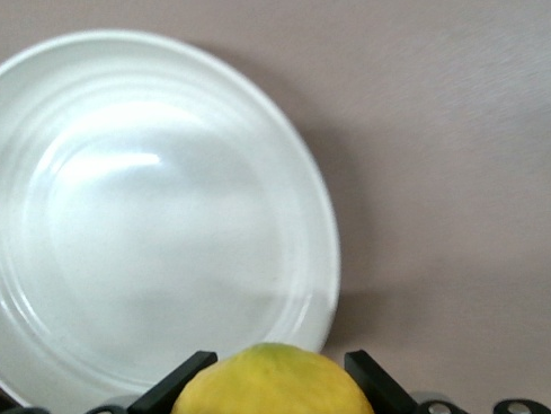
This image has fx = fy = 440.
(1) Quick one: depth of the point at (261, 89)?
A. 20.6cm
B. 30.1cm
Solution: A
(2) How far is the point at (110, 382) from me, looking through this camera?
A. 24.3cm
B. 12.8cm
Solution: A
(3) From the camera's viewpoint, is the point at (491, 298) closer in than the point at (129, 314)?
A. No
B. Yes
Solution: B
